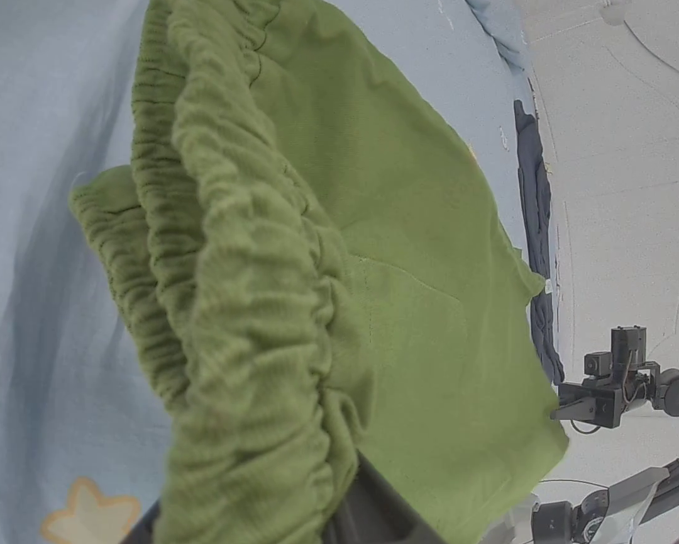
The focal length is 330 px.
Verify: point (487, 126) has smaller depth from the camera than point (99, 106).
=> no
From the viewpoint of this shot, is point (52, 220) under 5 cm away?
=> no
What depth does the camera see point (82, 454) at?
=> about 7.4 cm
